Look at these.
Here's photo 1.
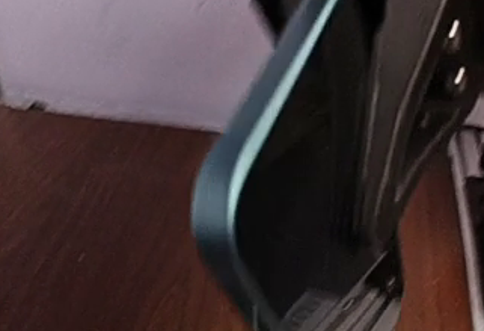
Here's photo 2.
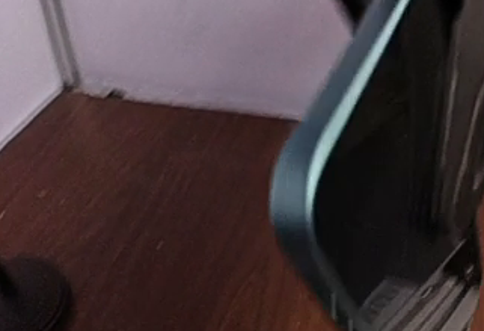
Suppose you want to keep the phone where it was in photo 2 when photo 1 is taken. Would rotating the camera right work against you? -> yes
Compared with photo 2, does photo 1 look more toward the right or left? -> right
